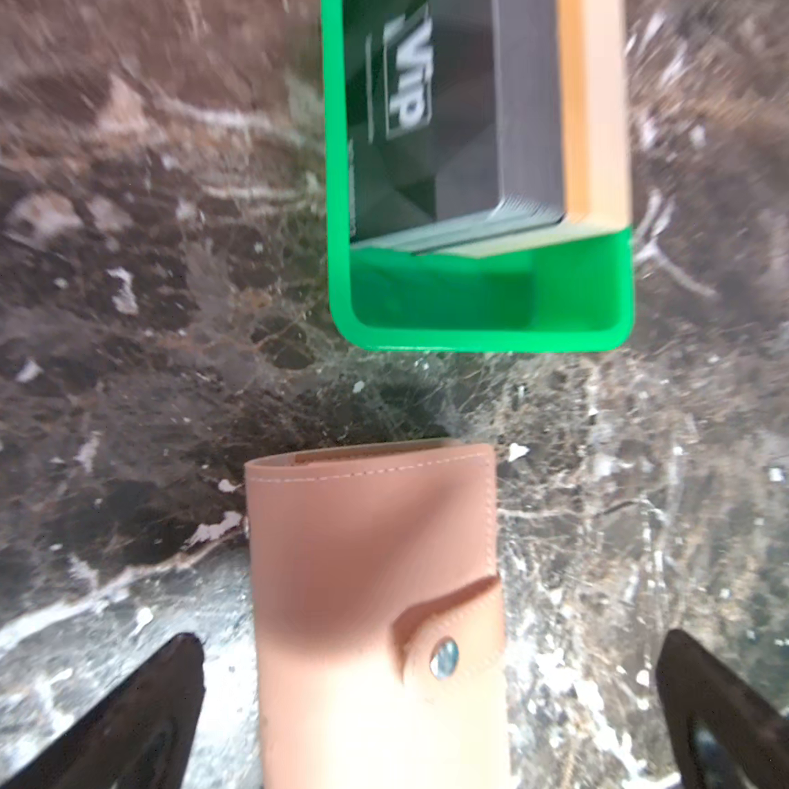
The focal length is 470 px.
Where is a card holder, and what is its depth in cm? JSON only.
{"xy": [378, 601], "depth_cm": 12.6}
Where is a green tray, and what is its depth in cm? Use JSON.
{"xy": [480, 339], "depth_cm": 12.9}
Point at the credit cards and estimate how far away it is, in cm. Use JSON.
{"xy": [481, 113], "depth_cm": 12.4}
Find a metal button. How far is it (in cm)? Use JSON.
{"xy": [444, 662], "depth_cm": 12.9}
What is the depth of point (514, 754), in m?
0.176
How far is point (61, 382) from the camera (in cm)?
12.8
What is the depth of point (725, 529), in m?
0.217
